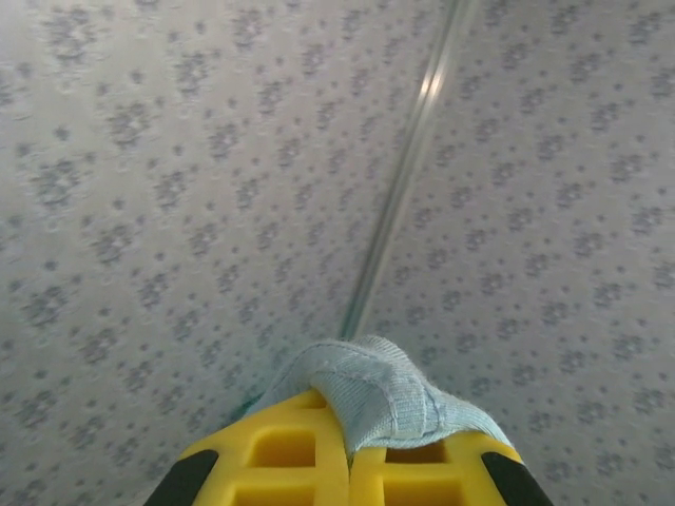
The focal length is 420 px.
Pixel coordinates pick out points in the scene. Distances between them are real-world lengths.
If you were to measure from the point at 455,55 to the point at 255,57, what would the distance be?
0.444 m

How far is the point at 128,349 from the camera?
516 millimetres

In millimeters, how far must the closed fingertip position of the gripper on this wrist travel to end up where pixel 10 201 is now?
400

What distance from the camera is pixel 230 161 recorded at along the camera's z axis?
0.523 meters

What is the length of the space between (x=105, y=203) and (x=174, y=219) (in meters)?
0.083

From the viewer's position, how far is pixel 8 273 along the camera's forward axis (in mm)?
377

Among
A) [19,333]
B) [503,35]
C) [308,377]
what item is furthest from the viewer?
[503,35]

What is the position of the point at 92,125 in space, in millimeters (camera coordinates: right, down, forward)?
(-234, -119, 382)

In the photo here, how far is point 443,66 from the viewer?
0.775m

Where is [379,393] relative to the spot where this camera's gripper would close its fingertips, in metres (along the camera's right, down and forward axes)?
(0.005, -0.011, -0.023)

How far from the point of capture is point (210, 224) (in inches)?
21.15

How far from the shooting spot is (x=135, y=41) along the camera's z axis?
1.253 feet

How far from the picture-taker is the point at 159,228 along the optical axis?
0.482m

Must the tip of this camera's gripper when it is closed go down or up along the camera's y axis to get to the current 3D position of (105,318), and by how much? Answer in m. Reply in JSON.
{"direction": "down", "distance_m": 0.040}

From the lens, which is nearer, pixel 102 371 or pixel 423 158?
pixel 102 371

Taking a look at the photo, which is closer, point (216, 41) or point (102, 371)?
point (216, 41)

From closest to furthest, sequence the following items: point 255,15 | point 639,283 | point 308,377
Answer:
point 308,377 < point 255,15 < point 639,283

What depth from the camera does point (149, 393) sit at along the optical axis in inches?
22.56

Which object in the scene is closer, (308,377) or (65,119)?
(308,377)

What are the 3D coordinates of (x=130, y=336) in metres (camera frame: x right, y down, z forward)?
(-0.264, 0.103, 0.511)

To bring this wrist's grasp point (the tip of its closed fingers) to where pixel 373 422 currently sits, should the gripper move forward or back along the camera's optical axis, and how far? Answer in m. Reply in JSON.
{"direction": "back", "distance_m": 0.022}

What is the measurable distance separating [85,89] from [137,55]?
0.058 metres

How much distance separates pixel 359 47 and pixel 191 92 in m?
0.291

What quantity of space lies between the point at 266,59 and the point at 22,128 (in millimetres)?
270

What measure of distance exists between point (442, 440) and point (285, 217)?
59.4 cm

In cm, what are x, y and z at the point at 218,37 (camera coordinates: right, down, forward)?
(-13.4, -23.4, 44.4)

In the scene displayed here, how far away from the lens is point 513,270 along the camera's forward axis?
2.448 ft
